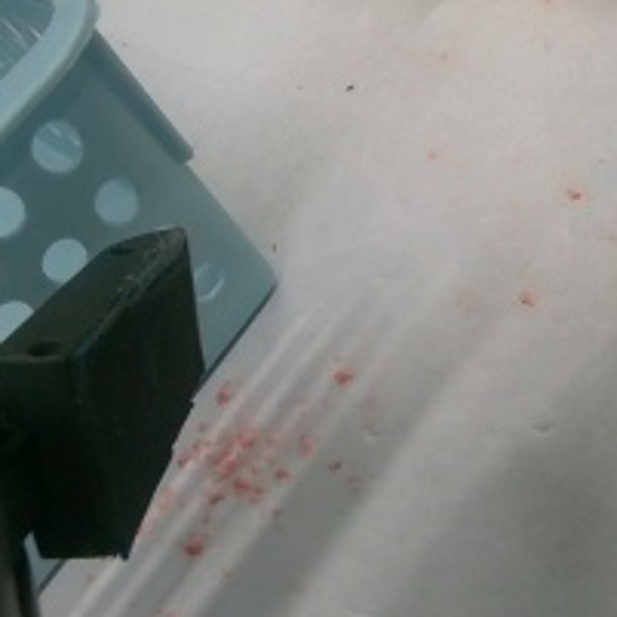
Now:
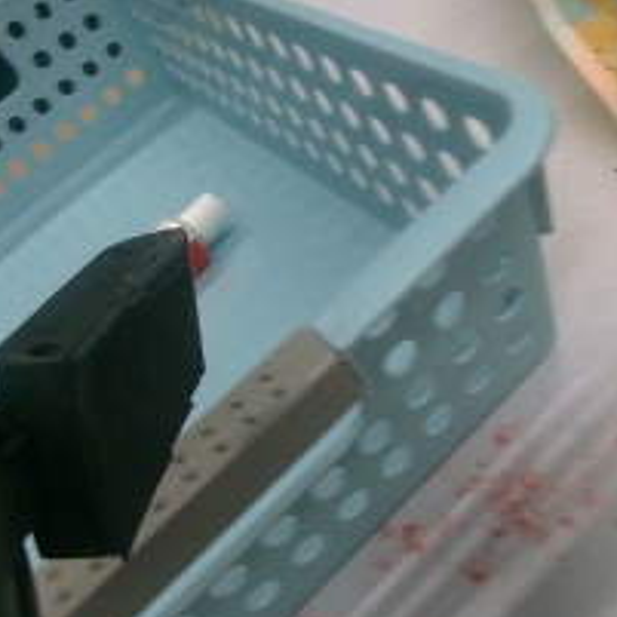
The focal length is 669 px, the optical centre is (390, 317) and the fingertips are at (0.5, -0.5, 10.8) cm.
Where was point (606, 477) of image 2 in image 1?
[321, 419]
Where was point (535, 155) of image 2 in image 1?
[65, 55]
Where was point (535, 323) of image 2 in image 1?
[229, 263]
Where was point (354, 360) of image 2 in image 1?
out of view
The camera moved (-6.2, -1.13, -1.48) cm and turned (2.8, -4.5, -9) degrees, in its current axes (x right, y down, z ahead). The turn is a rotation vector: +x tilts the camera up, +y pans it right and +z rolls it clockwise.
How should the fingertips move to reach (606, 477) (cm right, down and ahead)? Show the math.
Match in image 1: (321, 419)
Lens distortion: small
Without the rotation = (321, 419) rotated by (-2.8, 4.5, 9) degrees = (356, 444)
Disparity in x = 356 - 606 = -250 px
Pixels from centre = 356 - 390 = -34 px
Depth = (focal length · move right - pixels from centre · move ahead) / disparity = (669 · (-6.2) - (-34) · (-1.48)) / (-250) = (-4147.8 - 50.32) / (-250) = -4198.12 / (-250) = 16.8 cm
Right of the camera = (x - centre x) · depth / focal length = (606 - 390) · 16.8 / 669 = 5.4 cm
Down from the camera = (y - centre y) · depth / focal length = (477 - 317) · 16.8 / 669 = 4.0 cm
Offset = (right, down, depth) - fingertips = (5.4, 4.0, 16.8) - (0.5, -0.5, 10.8) = (4.9, 4.5, 6.0) cm
Between the fingers? no
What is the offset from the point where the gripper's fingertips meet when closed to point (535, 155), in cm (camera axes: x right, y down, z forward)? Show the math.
Match in image 1: (65, 55)
Lens distortion: small
Without the rotation = (65, 55) rotated by (-2.8, 4.5, 9) degrees = (172, 59)
Disparity in x = 172 - 535 = -363 px
Pixels from centre = 172 - 390 = -218 px
Depth = (focal length · move right - pixels from centre · move ahead) / disparity = (669 · (-6.2) - (-218) · (-1.48)) / (-363) = (-4147.8 - 322.64) / (-363) = -4470.44 / (-363) = 12.3 cm
Right of the camera = (x - centre x) · depth / focal length = (535 - 390) · 12.3 / 669 = 2.7 cm
Down from the camera = (y - centre y) · depth / focal length = (155 - 317) · 12.3 / 669 = -3.0 cm
Offset = (right, down, depth) - fingertips = (2.7, -3.0, 12.3) - (0.5, -0.5, 10.8) = (2.2, -2.5, 1.5) cm
Between the fingers? no
